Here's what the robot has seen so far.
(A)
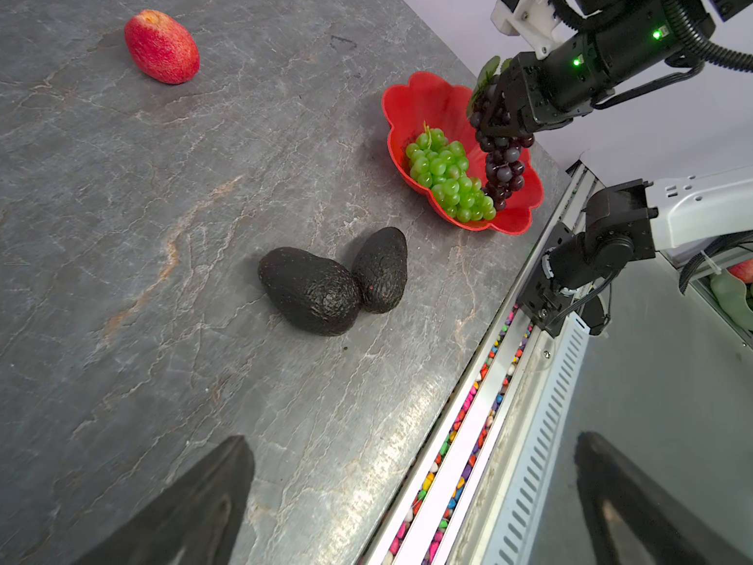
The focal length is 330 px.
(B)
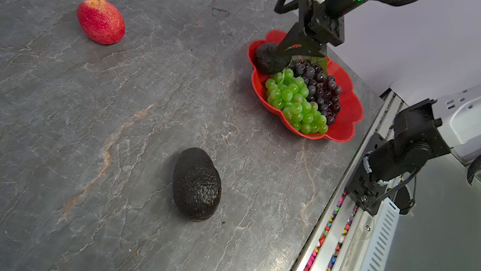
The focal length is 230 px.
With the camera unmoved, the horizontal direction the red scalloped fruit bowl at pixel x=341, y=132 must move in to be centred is left.
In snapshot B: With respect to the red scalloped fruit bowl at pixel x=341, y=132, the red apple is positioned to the left in the frame.
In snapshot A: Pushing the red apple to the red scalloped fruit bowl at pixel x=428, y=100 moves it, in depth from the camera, farther
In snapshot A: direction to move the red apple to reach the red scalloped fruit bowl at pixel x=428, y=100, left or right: right
